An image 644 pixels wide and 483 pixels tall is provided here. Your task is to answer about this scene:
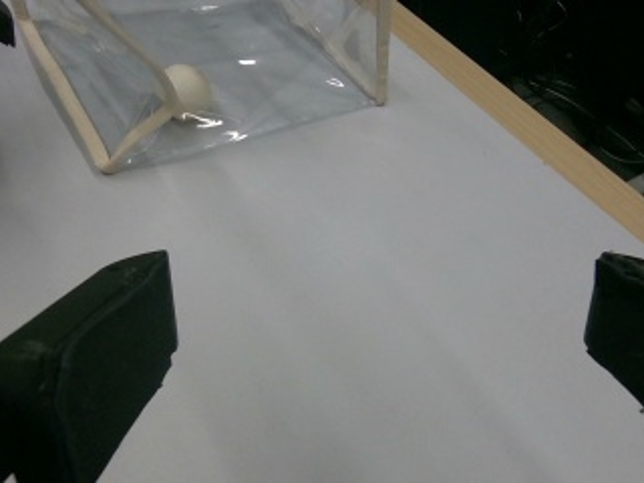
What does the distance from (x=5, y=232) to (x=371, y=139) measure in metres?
0.262

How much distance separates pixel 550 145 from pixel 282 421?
1.254ft

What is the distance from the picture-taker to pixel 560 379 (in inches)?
10.13

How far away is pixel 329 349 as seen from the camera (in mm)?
248

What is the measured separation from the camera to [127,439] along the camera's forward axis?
207mm

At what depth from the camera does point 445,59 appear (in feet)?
1.657

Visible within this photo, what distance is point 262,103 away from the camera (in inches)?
14.70

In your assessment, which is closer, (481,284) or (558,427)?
(558,427)

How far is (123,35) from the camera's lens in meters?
0.227

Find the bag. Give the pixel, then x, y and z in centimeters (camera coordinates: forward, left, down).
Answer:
[250,61], at (40.9, 6.6, -16.8)

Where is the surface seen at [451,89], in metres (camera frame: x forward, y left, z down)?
(0.435, -0.132, -0.154)

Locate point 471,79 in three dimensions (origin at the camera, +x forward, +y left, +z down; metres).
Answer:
(0.490, -0.172, -0.185)

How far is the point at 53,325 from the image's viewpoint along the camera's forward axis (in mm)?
63

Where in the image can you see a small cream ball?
(188, 89)

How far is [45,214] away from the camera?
0.275 m

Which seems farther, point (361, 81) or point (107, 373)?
point (361, 81)

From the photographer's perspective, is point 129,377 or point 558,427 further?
point 558,427

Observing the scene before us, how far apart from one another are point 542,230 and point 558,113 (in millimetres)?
1486

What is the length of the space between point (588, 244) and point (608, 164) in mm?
1345
